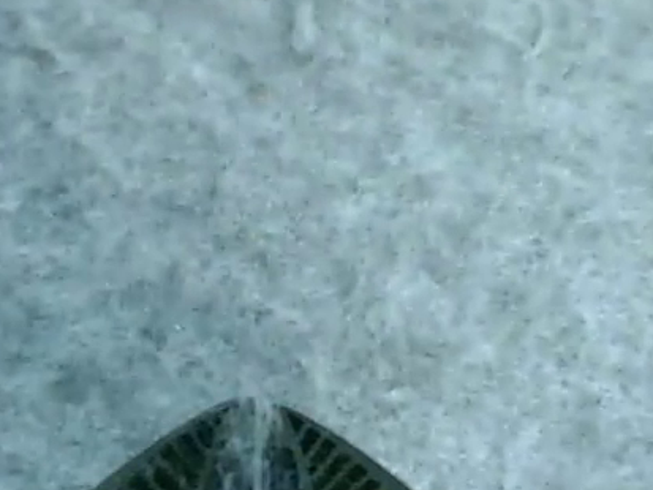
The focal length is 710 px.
Input: How far away from the viewer does the point at <173, 196> sit? A rough figure will do.
Output: The point at <173, 196> is at a depth of 0.14 meters.
Input: What's the camera depth reading for the point at <37, 467>? A rough figure will do.
Output: The depth of the point at <37, 467> is 0.13 meters.
Input: Give me the depth of the point at <90, 5>. A rough figure will do.
Output: In this image, the depth of the point at <90, 5> is roughly 0.15 meters.
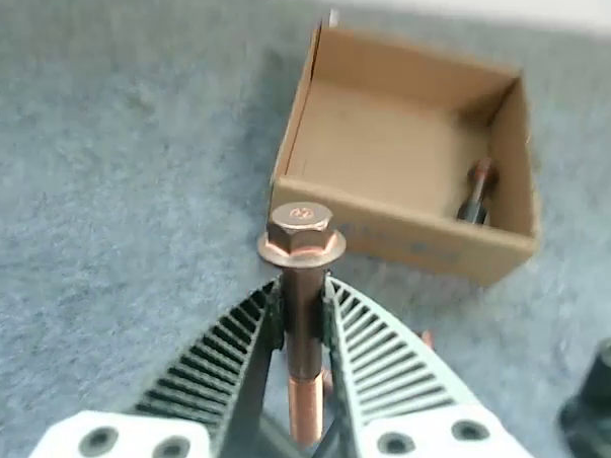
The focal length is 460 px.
Input: How far away from the viewer does the point at <312, 82> sit? A rough figure will do.
Output: The point at <312, 82> is at a depth of 0.37 meters.
Input: What's the camera depth reading for the point at <490, 172>? A rough figure will do.
Output: The depth of the point at <490, 172> is 0.32 meters.
Input: Give me the depth of the point at <405, 16>. A rough figure will do.
Output: In this image, the depth of the point at <405, 16> is roughly 0.43 meters.
